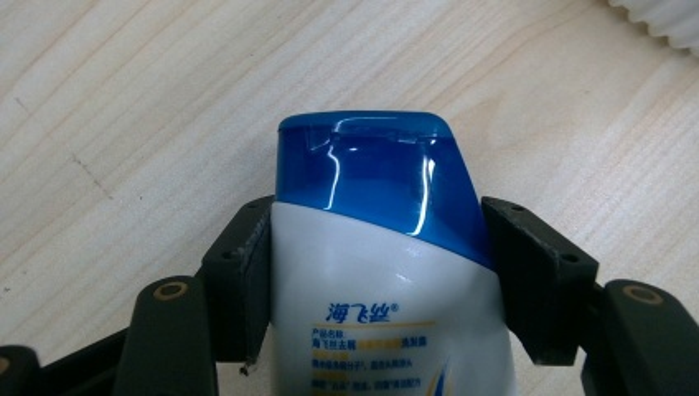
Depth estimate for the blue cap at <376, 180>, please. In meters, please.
0.065
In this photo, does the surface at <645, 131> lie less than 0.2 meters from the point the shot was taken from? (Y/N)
Y
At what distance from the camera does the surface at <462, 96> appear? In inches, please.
4.4
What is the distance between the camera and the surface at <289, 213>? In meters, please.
0.069
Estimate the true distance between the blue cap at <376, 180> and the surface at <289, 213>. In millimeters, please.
18
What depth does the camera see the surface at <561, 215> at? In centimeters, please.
11.0
